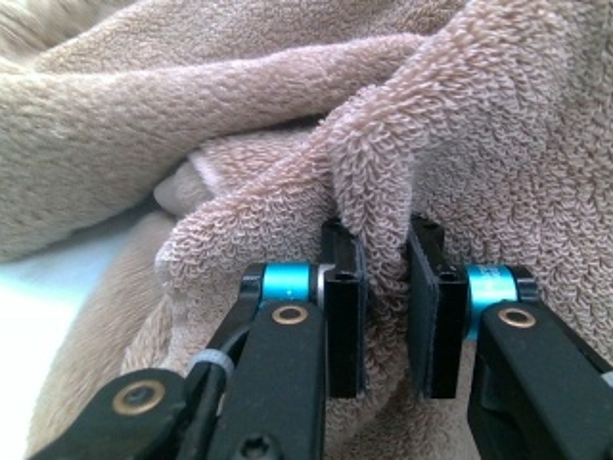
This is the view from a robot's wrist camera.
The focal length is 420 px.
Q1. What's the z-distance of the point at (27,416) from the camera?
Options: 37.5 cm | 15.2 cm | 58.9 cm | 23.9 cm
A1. 15.2 cm

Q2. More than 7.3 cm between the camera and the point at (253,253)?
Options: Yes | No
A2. Yes

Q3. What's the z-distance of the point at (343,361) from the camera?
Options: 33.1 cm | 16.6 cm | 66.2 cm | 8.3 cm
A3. 8.3 cm

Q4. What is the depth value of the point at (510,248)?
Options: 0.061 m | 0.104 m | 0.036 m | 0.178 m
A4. 0.104 m

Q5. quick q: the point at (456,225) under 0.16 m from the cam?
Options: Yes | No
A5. Yes

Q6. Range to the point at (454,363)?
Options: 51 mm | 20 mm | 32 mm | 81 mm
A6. 81 mm

